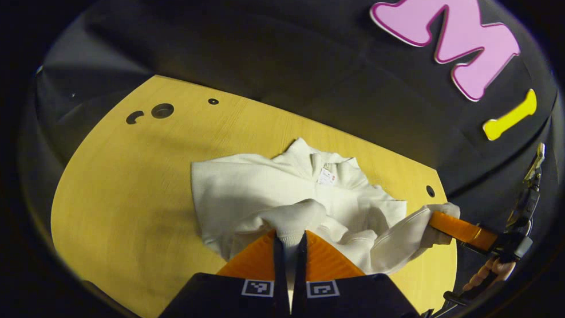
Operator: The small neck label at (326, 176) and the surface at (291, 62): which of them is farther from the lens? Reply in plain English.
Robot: Of the small neck label at (326, 176) and the surface at (291, 62), the more distant from the viewpoint is the small neck label at (326, 176).
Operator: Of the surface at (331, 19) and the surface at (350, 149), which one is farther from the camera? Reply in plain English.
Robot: Of the surface at (350, 149) and the surface at (331, 19), the one sitting further away is the surface at (350, 149).
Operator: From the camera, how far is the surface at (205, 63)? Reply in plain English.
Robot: The image puts the surface at (205, 63) at a depth of 30.7 centimeters.
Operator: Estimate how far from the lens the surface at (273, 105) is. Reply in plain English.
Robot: Looking through the camera, the surface at (273, 105) is about 42.7 centimeters away.
